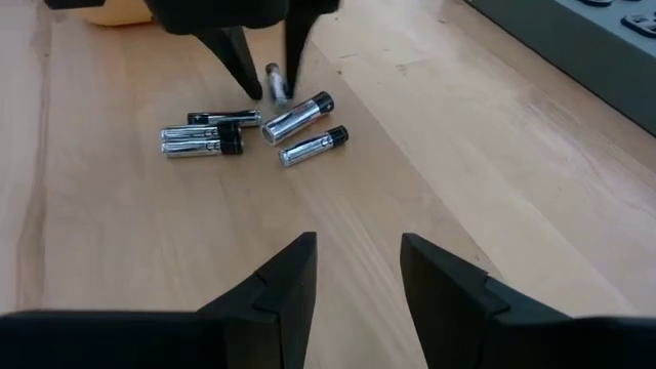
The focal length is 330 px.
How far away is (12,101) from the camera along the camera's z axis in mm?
203

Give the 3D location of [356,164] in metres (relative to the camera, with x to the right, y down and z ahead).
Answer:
(0.014, -0.012, 0.192)

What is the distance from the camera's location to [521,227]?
173 mm

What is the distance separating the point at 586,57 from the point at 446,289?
0.890ft

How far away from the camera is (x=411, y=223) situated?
0.17 metres

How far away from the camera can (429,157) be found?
7.86 inches

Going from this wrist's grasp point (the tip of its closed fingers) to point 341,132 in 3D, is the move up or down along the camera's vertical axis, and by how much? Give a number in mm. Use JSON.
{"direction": "up", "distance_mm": 50}

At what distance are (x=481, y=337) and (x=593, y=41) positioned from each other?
0.28 m

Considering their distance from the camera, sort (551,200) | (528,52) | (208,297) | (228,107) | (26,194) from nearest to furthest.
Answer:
1. (208,297)
2. (26,194)
3. (551,200)
4. (228,107)
5. (528,52)

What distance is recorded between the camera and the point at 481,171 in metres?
0.20

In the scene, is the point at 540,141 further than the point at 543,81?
No

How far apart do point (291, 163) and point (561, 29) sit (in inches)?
9.63

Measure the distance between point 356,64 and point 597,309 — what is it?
21.0cm

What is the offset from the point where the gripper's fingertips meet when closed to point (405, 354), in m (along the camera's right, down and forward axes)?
(0.019, 0.048, 0.022)

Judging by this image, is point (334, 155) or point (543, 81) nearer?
point (334, 155)

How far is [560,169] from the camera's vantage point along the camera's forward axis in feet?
0.66

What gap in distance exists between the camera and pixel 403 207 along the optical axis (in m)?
0.18

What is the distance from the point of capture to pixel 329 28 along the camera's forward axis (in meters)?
0.29

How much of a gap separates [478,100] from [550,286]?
0.450 ft

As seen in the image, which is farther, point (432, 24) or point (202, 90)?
point (432, 24)

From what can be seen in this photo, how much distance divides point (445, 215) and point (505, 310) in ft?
0.39

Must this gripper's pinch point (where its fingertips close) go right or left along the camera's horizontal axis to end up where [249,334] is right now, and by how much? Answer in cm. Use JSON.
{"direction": "left", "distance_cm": 2.1}

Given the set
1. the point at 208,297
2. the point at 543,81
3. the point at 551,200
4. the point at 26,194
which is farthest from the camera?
the point at 543,81

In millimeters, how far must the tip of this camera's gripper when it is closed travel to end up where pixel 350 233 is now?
55

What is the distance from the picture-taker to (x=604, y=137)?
22.3 centimetres

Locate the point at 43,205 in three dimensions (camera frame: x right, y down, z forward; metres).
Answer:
(-0.140, 0.009, 0.160)

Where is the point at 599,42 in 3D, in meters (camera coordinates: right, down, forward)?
(0.195, -0.105, 0.240)
